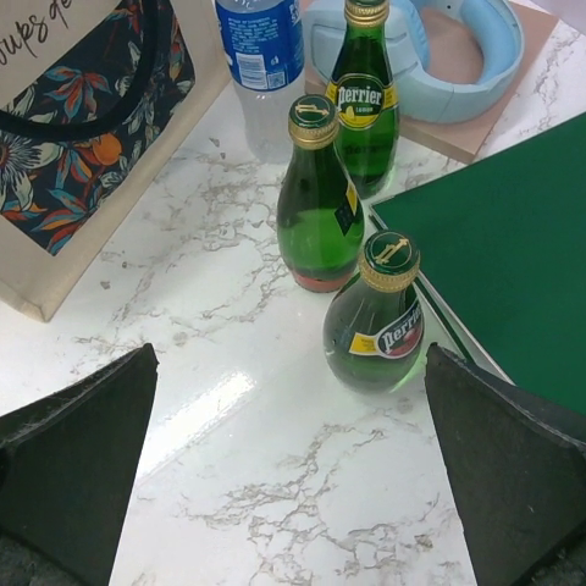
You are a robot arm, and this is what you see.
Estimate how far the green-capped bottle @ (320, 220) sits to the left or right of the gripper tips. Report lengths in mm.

Right 19 mm

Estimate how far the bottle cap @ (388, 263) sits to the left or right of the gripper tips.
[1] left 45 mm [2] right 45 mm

2

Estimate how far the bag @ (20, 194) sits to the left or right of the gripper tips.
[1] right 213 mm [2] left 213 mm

2

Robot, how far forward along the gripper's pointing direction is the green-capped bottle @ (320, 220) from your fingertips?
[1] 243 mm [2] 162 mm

2

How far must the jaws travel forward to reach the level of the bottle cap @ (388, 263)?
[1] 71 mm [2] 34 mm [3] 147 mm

1

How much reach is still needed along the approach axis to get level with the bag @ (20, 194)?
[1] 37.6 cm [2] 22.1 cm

2

